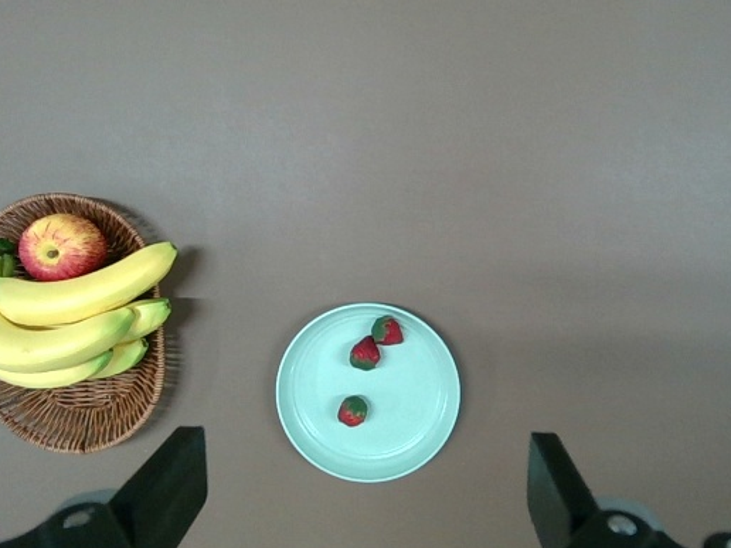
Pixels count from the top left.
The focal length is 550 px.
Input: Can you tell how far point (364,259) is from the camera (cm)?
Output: 61 centimeters
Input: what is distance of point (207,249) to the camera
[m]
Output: 0.62 meters
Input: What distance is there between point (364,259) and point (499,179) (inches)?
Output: 7 inches
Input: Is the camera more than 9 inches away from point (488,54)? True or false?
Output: true
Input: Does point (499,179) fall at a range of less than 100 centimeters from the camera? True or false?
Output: true
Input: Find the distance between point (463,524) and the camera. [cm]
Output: 63 centimeters
